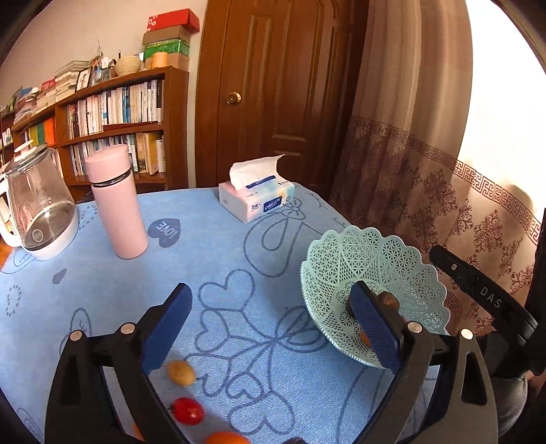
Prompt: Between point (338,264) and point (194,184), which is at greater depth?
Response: point (194,184)

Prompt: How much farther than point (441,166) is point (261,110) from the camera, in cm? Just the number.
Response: 37

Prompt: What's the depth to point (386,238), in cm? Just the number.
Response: 30

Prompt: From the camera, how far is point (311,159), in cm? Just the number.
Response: 112

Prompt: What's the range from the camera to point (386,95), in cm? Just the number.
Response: 59

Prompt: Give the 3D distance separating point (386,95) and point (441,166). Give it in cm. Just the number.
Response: 34

